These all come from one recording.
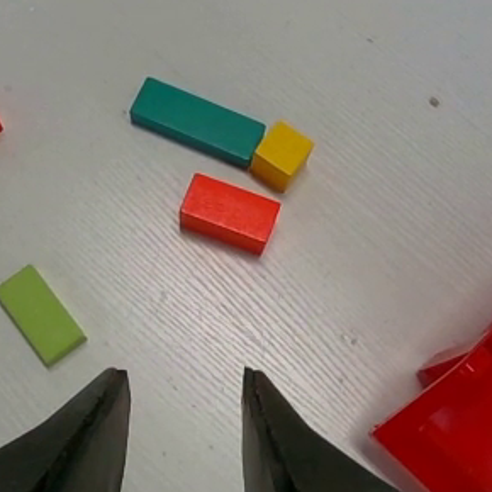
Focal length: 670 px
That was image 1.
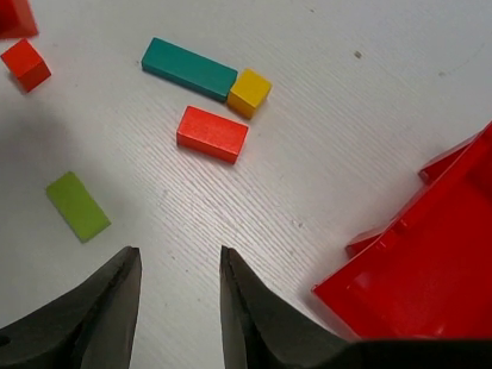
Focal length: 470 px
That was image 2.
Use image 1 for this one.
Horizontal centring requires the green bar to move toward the right.
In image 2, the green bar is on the left.
